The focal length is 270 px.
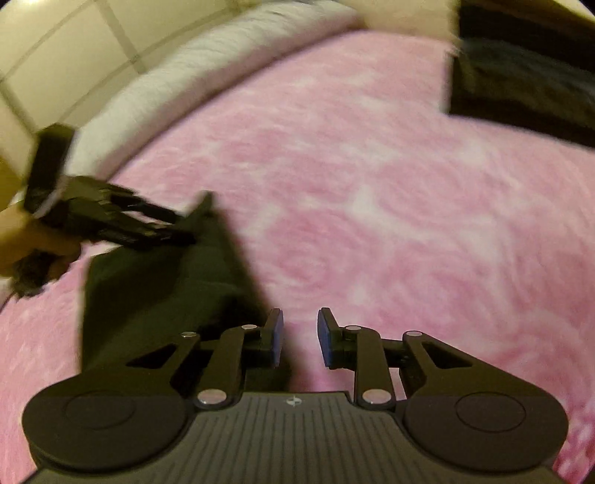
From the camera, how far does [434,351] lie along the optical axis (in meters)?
0.077

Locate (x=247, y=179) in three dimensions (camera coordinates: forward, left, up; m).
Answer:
(0.377, 0.066, 0.099)

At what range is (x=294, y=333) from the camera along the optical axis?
0.223m

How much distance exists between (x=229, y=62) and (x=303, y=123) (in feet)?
1.284

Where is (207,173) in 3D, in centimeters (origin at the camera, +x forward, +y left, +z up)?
(42.6, 14.2, 12.6)

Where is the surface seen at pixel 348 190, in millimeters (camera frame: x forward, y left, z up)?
(297, -59, 66)

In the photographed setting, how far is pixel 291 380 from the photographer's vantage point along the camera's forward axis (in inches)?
7.77

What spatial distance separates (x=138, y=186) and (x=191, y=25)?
1.590 metres

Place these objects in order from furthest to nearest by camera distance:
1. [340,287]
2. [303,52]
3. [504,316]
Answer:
[303,52] > [340,287] > [504,316]

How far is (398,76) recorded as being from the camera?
423 millimetres

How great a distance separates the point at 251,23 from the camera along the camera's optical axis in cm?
60.3

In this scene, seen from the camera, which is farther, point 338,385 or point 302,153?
point 302,153

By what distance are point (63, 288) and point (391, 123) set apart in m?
0.665

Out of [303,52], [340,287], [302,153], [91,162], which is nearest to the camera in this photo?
[340,287]

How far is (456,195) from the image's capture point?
24.3cm

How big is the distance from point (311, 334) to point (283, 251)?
0.308ft

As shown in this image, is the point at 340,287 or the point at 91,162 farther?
the point at 91,162

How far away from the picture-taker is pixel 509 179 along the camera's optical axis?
0.228 m

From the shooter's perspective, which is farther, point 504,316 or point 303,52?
point 303,52

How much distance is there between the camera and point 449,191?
248 mm

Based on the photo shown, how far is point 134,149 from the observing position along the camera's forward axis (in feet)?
1.973

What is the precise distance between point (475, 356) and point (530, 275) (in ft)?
0.289

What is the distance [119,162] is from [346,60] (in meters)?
0.624
